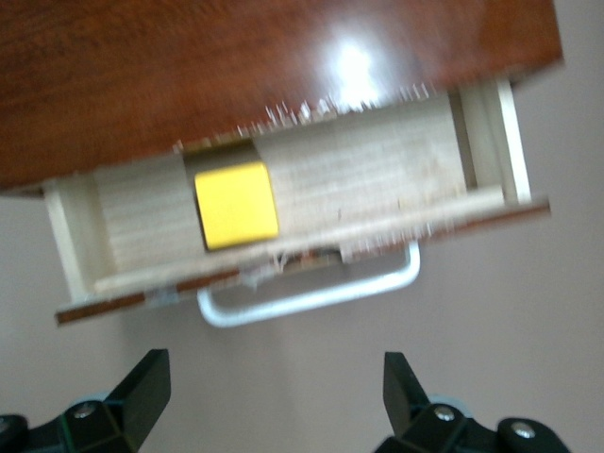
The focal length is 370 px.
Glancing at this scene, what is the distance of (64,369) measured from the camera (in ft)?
1.372

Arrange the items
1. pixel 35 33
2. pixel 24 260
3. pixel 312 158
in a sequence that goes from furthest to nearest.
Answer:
pixel 24 260
pixel 312 158
pixel 35 33

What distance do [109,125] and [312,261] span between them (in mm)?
147

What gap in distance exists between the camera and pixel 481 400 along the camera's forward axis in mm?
441

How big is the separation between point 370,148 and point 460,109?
0.266 feet

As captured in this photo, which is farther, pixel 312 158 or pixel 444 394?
pixel 444 394

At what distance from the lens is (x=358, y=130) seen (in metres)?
0.300

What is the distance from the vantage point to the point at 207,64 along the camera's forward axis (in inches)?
8.20

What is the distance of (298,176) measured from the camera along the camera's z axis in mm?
300

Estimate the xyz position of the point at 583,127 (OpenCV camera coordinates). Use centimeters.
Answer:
(33.8, -12.1, 43.7)

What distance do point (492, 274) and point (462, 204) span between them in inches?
8.19

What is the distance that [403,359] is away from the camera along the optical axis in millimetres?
138

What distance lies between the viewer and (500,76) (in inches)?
8.49

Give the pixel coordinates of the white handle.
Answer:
(312,296)

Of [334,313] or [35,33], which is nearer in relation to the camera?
[35,33]

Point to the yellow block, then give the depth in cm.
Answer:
(236, 205), 25.0 cm

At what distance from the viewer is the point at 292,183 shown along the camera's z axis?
300 millimetres

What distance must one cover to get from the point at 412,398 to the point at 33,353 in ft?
1.535

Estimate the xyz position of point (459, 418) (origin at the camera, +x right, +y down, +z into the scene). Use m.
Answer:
(0.044, 0.054, 0.102)
